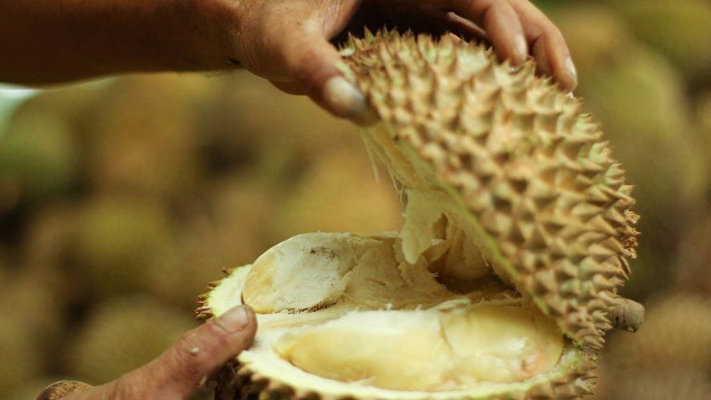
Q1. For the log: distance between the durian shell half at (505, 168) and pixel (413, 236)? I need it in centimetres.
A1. Looks like 8.2 centimetres.

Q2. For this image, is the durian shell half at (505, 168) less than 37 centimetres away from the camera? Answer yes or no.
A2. no

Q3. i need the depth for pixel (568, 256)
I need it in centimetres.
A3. Roughly 59.0 centimetres from the viewpoint.

